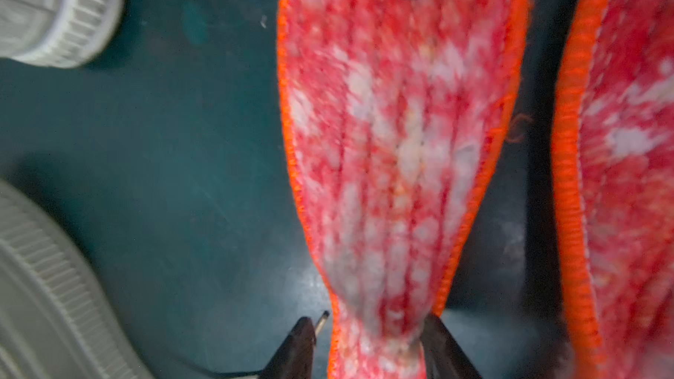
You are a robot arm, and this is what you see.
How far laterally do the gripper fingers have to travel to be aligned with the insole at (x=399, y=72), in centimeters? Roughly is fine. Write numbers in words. One centimetre right
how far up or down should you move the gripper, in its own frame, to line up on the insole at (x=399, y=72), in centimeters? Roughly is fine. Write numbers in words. Eight centimetres up
